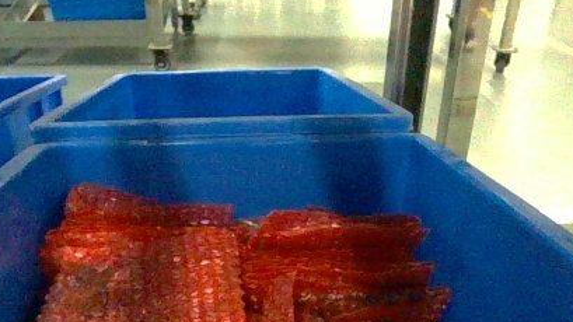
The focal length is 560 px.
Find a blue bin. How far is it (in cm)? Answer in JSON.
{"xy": [187, 104], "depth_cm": 95.3}
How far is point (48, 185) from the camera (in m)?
0.465
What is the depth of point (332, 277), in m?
0.418
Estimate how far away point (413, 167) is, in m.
0.506
